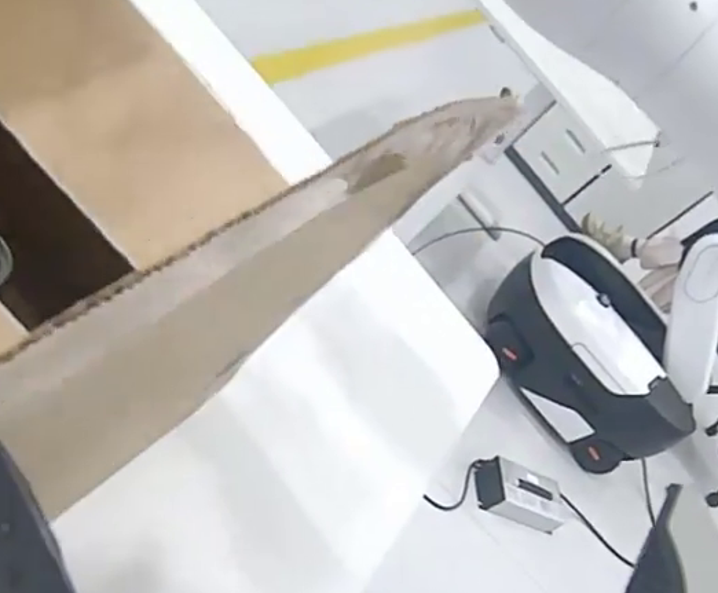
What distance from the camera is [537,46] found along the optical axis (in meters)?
1.632

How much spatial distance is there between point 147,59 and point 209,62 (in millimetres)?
409

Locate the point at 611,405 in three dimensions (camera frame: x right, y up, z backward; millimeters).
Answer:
(725, -307, -1883)

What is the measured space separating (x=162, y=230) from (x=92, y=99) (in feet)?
0.233

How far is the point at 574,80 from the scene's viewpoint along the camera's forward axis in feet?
5.520

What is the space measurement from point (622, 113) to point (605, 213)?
1.440m

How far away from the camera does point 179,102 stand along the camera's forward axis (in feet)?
1.127

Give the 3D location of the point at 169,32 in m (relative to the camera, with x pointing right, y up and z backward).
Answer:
(-0.189, 0.258, -0.721)

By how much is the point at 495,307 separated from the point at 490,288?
257 mm

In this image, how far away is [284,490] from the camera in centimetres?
46.7

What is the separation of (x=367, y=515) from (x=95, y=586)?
0.227 m

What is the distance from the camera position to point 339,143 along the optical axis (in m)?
2.342

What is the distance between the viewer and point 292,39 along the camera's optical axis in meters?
2.577

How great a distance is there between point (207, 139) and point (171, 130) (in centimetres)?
1.8

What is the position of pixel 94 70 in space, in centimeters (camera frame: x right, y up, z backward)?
(-12.0, 10.0, -32.2)

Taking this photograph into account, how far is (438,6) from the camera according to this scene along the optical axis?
3819mm

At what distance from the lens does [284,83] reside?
2349mm

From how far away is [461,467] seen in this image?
66.66 inches

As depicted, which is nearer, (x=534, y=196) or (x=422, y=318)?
(x=422, y=318)
